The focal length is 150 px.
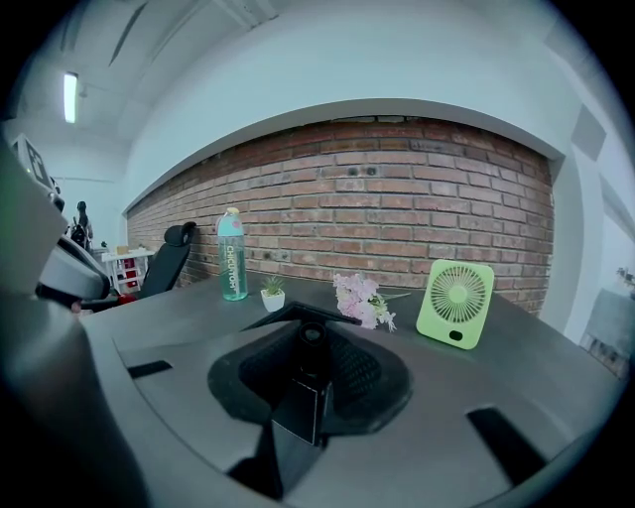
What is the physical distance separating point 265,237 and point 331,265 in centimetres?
34.2

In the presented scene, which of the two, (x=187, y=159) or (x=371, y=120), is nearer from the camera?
(x=371, y=120)

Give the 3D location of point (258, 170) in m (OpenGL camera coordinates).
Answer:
(-0.286, 0.403, -0.671)

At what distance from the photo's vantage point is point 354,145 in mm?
523

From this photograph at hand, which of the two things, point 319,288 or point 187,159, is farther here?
point 187,159

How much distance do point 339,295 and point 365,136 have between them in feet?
1.999

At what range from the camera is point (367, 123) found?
493 mm

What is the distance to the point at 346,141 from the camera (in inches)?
20.88

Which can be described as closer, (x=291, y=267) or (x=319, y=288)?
(x=319, y=288)

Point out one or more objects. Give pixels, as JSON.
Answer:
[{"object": "black marker", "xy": [310, 336]}]

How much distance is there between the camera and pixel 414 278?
0.510 meters

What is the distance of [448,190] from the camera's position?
0.433 m

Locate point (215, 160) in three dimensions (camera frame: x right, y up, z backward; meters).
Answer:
(-0.634, 0.576, -0.764)

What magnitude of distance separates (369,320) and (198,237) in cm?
110.5

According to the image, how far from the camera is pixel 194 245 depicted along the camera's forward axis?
0.897 meters

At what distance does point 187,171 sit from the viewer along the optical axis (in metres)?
0.879

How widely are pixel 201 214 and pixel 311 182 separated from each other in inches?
30.53

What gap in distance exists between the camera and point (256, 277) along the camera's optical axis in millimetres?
656
